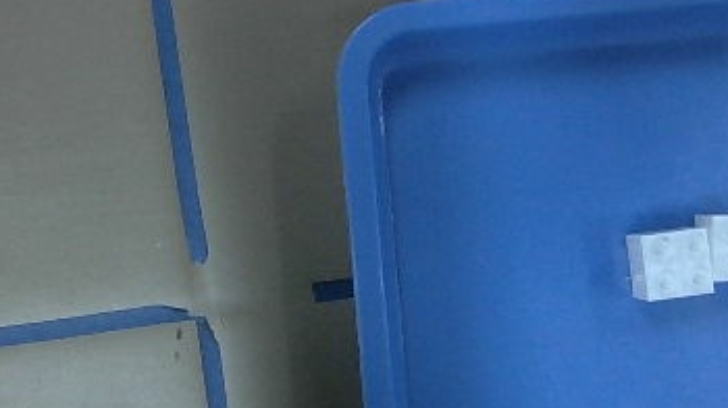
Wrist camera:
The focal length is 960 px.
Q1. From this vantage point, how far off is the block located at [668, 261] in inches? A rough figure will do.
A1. about 18 inches

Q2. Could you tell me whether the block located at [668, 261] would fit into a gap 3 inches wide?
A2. yes

